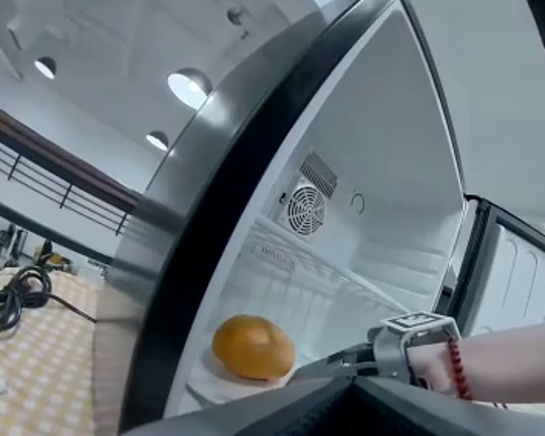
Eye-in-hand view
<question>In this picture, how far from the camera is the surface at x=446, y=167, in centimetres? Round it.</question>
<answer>Estimated at 30cm.</answer>
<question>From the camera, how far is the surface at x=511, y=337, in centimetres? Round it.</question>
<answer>Roughly 11cm.</answer>
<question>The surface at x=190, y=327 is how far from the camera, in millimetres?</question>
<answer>Approximately 107mm.</answer>
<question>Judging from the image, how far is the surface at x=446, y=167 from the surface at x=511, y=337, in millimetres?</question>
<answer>My estimate is 281mm.</answer>
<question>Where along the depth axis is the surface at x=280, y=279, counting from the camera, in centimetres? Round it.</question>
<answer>The surface at x=280, y=279 sits about 40cm away.</answer>
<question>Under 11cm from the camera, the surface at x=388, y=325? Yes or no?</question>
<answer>No</answer>
